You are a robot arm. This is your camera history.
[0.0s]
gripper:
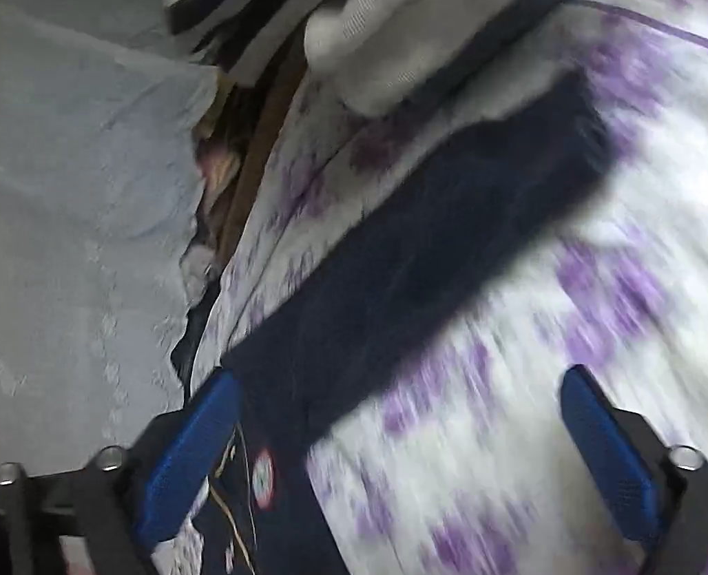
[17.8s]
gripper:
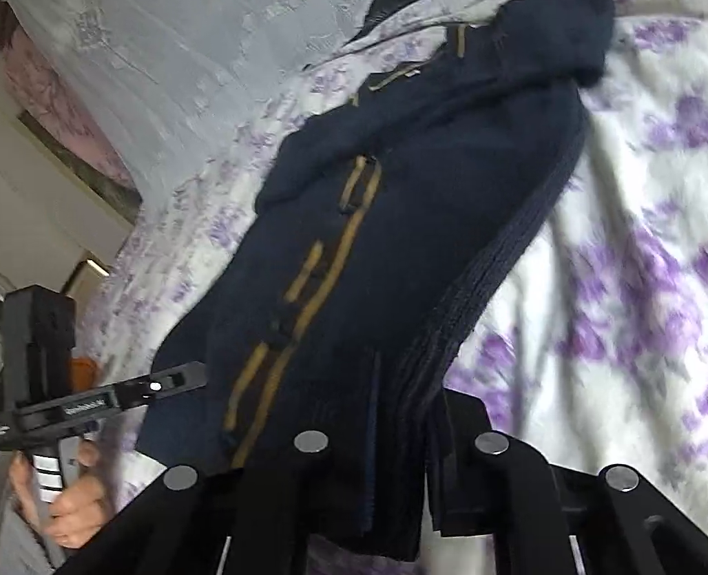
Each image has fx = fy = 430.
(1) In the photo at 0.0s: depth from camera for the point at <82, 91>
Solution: About 487 mm from the camera.
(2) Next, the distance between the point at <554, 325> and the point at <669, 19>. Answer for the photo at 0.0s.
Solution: It's about 127 mm.
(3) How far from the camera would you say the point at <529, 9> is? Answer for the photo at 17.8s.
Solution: It's 270 mm away.
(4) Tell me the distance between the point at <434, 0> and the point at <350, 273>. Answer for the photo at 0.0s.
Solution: It comes to 174 mm.
